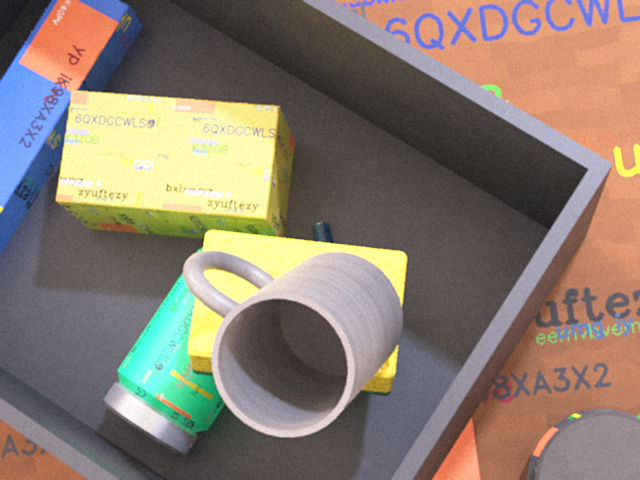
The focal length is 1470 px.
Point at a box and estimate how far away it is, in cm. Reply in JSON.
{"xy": [175, 165], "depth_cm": 81.8}
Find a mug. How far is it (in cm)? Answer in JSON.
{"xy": [292, 342], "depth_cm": 75.3}
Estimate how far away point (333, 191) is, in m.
0.88
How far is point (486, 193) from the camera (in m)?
0.87
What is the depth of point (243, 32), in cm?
87.4
